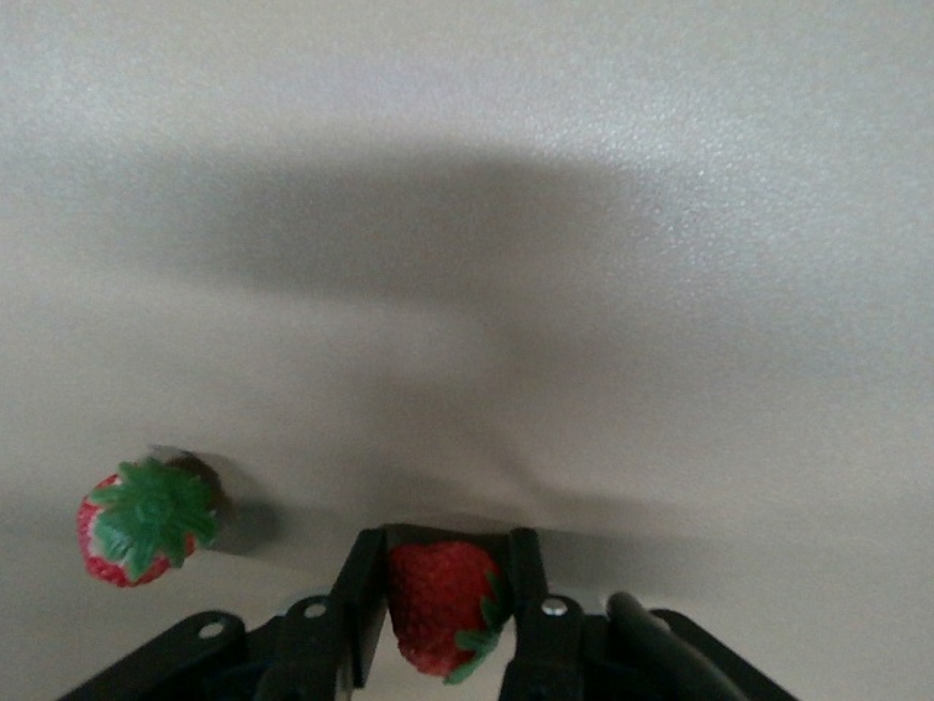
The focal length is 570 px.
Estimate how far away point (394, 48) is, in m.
0.126
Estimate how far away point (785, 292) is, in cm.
13.3
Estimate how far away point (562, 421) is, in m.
0.146
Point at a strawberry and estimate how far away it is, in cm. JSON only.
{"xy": [143, 519], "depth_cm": 14.9}
